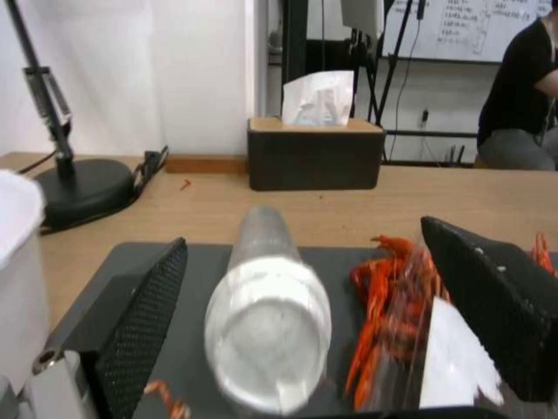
- the spot at (486, 30) camera depth: 2214 millimetres
- distance camera to the spot at (399, 231): 402 millimetres
- the spot at (515, 316) or the spot at (157, 289) nearer camera: the spot at (515, 316)
- the spot at (135, 209) depth from viewpoint: 436 millimetres
- far object the spot at (471, 109) vs the spot at (470, 20): the spot at (471, 109)
